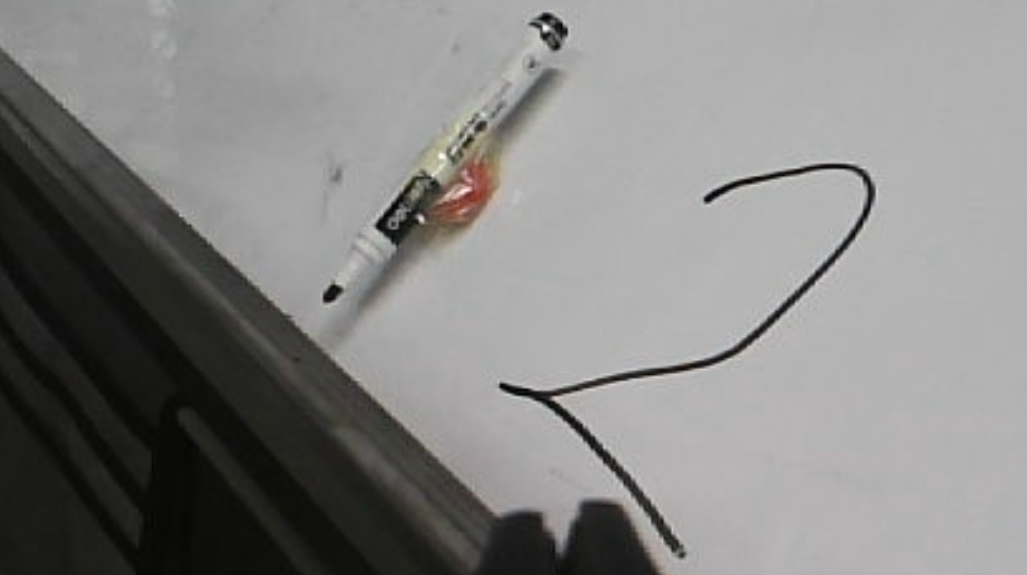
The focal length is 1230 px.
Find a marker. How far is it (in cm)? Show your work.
Position in the image: (447, 152)
Endpoints: (328, 301), (558, 20)
Size in pixels = sqrt((558 - 328)**2 + (301 - 20)**2) = 363 px
Real size ~ 13.5 cm
Depth = focal length * real size / size in pixels = 1230 * 13.5 / 363 = 45.7 cm
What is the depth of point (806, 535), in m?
0.33
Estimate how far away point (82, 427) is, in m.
0.71
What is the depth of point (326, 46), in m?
0.57
